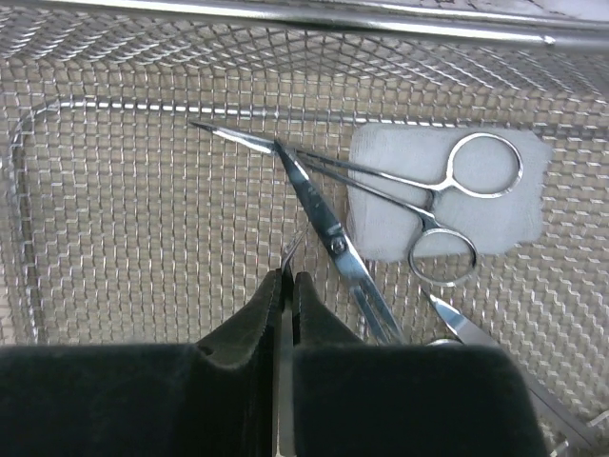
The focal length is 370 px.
In terms of depth, which comes first from the camera: the surface at (468, 341) or the surface at (269, 90)? Answer: surface at (269, 90)
Work out how far the crossed clamps at (329, 228) is from the surface at (377, 137). I need it in centimeters. Digits only. Answer: 4
how far away is the surface at (333, 252) from the camera in this shot
I need it in centimeters. Digits only. Answer: 15
